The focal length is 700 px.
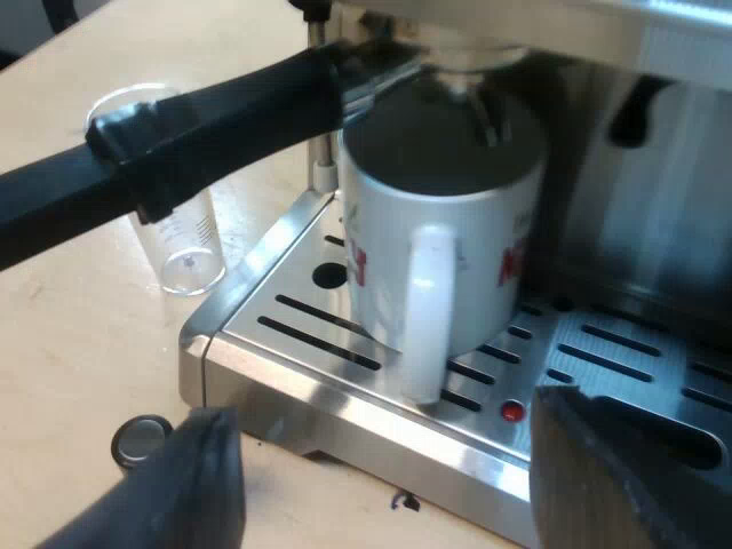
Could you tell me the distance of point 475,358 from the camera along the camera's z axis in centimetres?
31.6

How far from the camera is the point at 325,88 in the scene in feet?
0.70

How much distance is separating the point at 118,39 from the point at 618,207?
1.662 ft

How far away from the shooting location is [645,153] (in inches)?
11.18

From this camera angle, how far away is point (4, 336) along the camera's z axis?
405 millimetres

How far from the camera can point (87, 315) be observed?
415 mm

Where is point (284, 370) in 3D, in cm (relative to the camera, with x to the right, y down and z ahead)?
(-4.2, 3.7, 31.5)

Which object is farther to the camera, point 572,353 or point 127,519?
point 572,353

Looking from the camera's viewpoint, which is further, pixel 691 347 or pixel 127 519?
pixel 691 347

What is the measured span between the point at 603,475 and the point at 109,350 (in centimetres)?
35.2

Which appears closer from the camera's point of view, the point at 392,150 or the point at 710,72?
the point at 710,72

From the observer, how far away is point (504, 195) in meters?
0.25

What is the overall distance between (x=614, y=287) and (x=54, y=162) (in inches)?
9.92

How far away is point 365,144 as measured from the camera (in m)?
0.27

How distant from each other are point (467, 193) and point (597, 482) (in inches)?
6.44

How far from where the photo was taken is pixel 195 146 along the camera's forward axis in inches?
7.82

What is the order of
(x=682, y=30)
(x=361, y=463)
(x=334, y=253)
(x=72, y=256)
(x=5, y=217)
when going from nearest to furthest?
(x=682, y=30)
(x=5, y=217)
(x=361, y=463)
(x=334, y=253)
(x=72, y=256)

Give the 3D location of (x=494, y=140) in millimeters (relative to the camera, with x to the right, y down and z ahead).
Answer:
(44, -55, 260)

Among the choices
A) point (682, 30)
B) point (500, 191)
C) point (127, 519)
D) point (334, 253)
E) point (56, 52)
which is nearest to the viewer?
point (127, 519)

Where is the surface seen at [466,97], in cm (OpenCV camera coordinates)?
(3.2, -6.8, 25.0)

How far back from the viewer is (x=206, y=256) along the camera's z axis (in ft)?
1.33

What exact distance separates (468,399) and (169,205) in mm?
157

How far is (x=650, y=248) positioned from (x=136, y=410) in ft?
0.88
